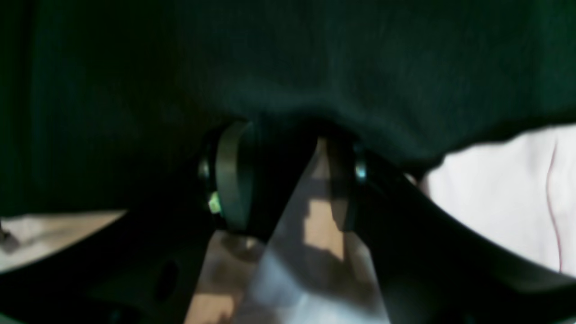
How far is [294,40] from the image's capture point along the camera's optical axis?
0.10 meters

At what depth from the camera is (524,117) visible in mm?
101

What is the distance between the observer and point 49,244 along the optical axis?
11.9 cm

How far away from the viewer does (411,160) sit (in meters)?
0.10

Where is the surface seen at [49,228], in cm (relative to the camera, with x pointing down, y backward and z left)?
(3.2, -11.8, 11.6)

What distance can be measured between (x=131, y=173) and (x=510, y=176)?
0.17 metres

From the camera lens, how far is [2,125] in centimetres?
10.8

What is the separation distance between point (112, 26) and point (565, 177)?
20.3cm

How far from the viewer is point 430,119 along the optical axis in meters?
0.10

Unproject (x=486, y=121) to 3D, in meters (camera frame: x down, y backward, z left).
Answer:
(-0.017, -0.103, -0.083)

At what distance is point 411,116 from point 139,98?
0.398 feet

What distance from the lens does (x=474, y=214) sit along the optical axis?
0.11m

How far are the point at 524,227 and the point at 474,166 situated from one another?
0.04m

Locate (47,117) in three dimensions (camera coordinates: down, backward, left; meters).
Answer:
(-0.021, -0.114, 0.113)

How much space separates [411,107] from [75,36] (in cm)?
15.0

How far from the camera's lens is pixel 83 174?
11.4cm

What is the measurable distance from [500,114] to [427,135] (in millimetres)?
31

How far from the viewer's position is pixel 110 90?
0.11m
